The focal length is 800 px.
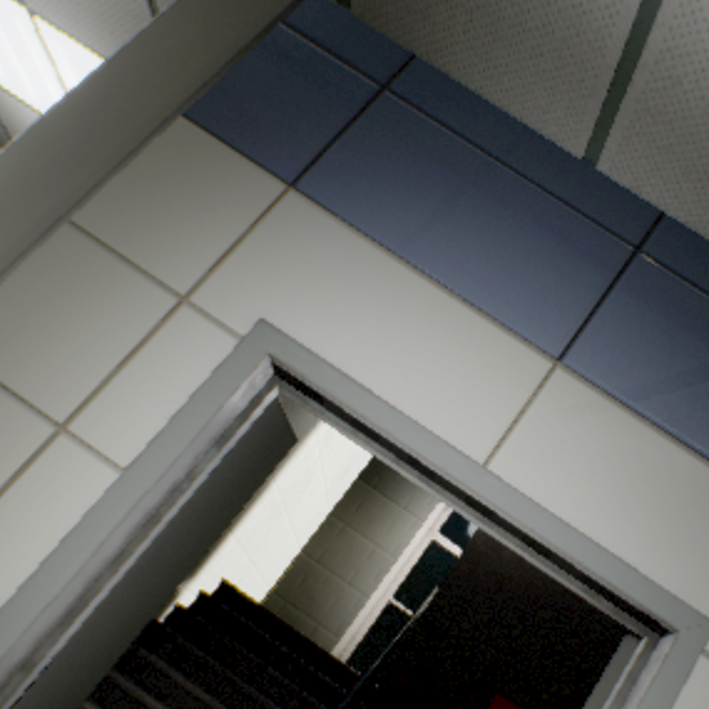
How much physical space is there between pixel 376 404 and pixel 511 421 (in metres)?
0.39

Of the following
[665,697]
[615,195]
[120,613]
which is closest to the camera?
[665,697]

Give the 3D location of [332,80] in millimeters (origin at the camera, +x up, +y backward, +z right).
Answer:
(880, -2837, -46)

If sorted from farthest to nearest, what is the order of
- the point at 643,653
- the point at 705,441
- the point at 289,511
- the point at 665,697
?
the point at 289,511
the point at 705,441
the point at 643,653
the point at 665,697

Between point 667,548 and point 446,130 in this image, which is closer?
point 667,548

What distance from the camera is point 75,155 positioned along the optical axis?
8.74ft

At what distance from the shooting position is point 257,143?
2724mm

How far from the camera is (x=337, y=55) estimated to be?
2883 mm

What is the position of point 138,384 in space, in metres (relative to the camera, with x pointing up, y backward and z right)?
(-0.10, -2.36, -0.59)

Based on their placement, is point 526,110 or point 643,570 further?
point 526,110

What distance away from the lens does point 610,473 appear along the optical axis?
2.21m

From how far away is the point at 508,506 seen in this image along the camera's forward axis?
2135mm

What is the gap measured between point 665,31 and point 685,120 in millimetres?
265

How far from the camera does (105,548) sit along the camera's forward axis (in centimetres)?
215

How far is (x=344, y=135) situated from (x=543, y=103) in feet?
2.13

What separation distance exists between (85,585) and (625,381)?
1.63 meters

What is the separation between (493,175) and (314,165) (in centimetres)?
57

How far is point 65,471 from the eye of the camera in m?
2.25

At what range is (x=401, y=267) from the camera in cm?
252

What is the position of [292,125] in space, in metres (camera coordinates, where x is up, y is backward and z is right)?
(0.71, -2.76, -0.17)

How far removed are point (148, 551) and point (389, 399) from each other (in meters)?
0.85

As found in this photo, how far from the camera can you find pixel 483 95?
2799 mm

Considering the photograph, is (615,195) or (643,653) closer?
(643,653)
